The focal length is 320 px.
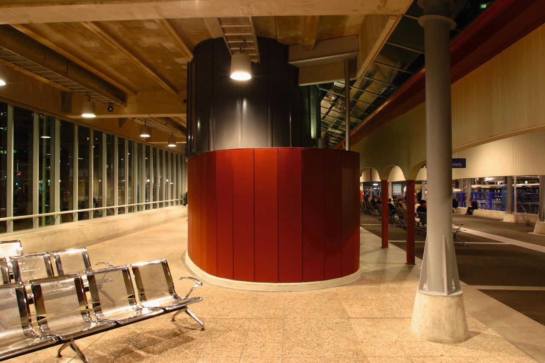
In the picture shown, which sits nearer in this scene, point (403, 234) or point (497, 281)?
point (497, 281)

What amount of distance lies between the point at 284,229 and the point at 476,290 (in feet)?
11.8

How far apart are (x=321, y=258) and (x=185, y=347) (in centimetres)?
285

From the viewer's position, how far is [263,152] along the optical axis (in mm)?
5660

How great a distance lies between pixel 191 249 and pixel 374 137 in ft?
25.8

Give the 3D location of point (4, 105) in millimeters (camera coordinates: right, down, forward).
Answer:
(-7438, -2118, 8844)

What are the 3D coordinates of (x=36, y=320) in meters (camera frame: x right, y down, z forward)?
(-2.32, 1.37, 3.13)

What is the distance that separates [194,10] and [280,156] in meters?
2.59

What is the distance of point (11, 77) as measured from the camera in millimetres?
8734

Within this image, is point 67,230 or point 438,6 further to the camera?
point 67,230

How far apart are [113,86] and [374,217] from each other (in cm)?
1654

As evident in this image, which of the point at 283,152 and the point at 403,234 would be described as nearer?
the point at 283,152

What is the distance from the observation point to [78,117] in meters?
11.2

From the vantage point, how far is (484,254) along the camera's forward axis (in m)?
8.91

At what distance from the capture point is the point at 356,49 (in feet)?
23.6

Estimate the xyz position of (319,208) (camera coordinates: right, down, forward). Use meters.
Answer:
(0.83, 0.49, 5.68)

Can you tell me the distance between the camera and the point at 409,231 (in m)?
7.66

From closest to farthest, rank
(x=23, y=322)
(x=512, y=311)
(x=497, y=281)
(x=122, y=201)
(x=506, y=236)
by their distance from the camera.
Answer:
(x=23, y=322)
(x=512, y=311)
(x=497, y=281)
(x=506, y=236)
(x=122, y=201)

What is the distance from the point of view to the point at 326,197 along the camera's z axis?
5.76 metres

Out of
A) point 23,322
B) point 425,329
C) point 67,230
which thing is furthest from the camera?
point 67,230

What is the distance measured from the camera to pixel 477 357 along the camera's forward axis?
3311mm

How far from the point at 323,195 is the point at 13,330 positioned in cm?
448

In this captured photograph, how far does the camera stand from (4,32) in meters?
6.81
